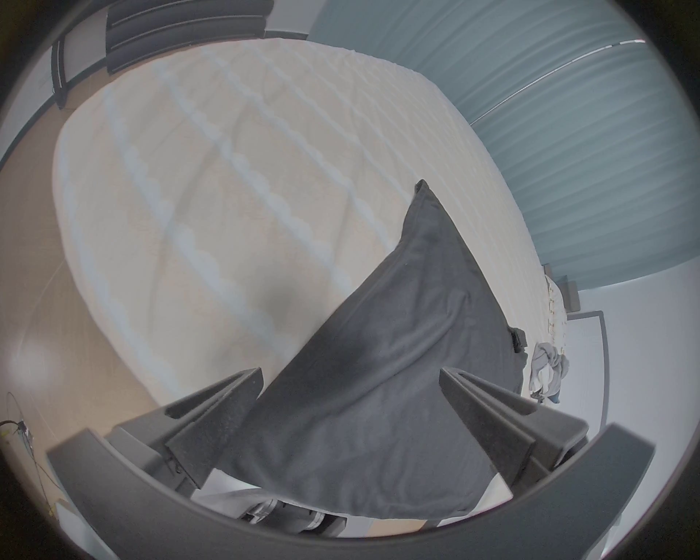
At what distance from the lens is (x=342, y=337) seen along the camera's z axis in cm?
15.7

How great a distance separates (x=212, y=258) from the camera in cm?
11.9

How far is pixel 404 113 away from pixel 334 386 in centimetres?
51.5

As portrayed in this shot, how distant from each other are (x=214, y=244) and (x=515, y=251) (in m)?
0.82

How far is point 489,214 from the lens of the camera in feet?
1.44

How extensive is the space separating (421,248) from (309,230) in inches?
5.70

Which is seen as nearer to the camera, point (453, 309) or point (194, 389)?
point (194, 389)

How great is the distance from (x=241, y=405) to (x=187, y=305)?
0.08 metres

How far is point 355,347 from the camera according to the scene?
16.0 cm

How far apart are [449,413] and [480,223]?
1.299ft

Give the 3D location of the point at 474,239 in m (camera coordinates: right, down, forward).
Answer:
(0.253, -0.082, 0.336)

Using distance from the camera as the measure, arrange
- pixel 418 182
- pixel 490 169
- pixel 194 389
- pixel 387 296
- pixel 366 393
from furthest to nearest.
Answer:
1. pixel 490 169
2. pixel 418 182
3. pixel 387 296
4. pixel 366 393
5. pixel 194 389

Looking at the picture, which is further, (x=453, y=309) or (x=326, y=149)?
(x=453, y=309)

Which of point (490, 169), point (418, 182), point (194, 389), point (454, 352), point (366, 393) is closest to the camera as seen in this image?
point (194, 389)

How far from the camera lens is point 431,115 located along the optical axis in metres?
0.43

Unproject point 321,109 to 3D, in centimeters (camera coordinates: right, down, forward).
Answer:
(-3.7, -23.2, 20.2)

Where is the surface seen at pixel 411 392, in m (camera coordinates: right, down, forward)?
(0.068, 0.123, 0.182)

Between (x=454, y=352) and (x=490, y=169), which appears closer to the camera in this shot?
(x=454, y=352)

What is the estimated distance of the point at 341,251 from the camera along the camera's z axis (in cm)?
17.5

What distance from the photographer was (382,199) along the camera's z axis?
21.7cm

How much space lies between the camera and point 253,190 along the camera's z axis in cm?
14.1

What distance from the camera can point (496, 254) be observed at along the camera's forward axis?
396 millimetres

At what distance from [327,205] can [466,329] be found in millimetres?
257
